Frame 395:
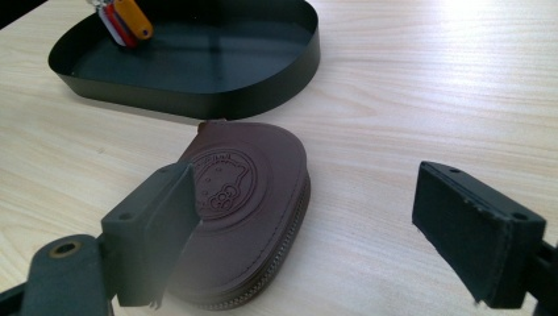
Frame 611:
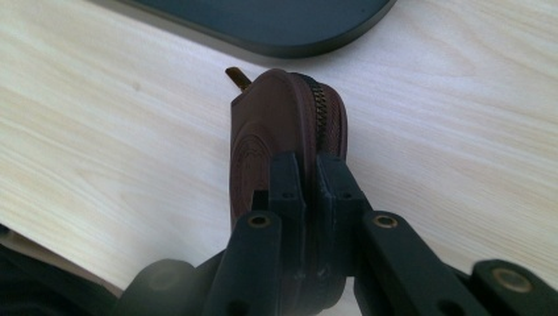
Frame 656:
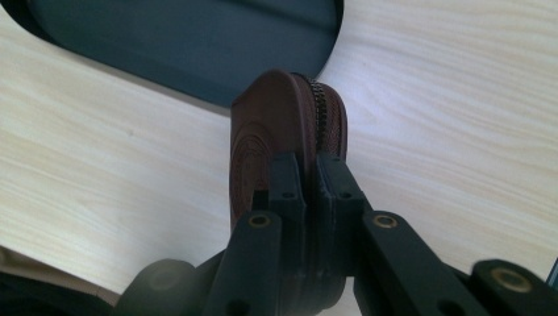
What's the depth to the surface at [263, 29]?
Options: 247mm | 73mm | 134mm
247mm
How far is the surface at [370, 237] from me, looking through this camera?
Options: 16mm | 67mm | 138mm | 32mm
67mm
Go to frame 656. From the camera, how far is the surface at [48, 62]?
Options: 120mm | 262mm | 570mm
262mm
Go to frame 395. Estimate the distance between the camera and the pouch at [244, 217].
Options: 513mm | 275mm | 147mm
147mm
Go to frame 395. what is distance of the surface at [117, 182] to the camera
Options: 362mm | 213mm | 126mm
213mm
